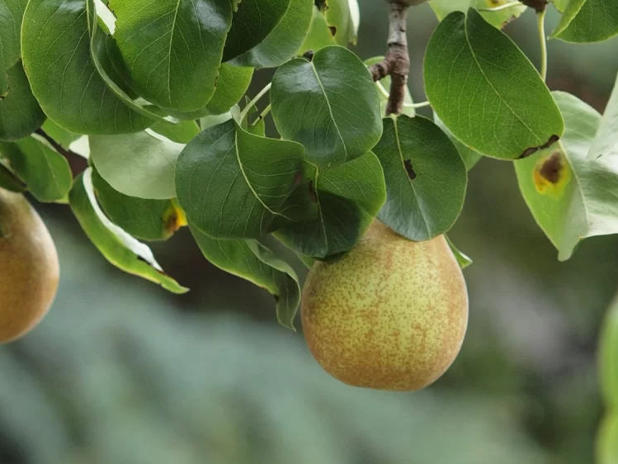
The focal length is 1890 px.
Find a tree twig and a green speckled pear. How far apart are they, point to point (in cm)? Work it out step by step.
Tree twig: at (395, 57), depth ≈ 71.6 cm
Green speckled pear: at (386, 311), depth ≈ 68.2 cm
Gap in the image plane ≈ 9.3 cm
Depth gap = 71.6 - 68.2 = 3.4 cm
Total distance = √(gap in the image plane² + depth gap²) = √(9.3² + 3.4²) = 9.9 cm
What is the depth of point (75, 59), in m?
0.64
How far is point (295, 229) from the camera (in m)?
0.67
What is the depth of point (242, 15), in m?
0.64
